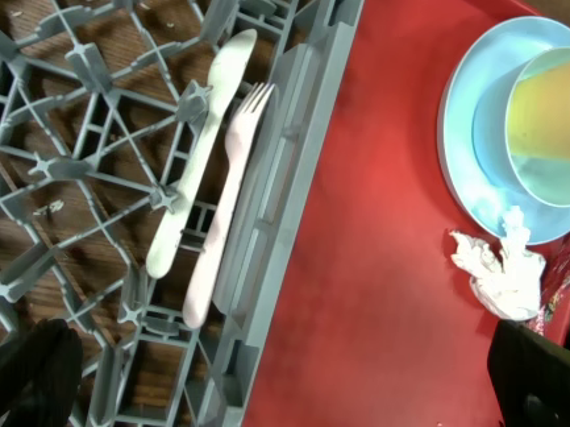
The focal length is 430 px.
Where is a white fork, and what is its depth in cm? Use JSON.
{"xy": [248, 116], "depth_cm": 25.8}
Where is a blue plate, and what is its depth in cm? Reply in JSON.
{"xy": [525, 36], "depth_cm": 34.4}
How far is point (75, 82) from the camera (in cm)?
25.7
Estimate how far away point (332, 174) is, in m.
0.313
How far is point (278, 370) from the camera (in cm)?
30.8
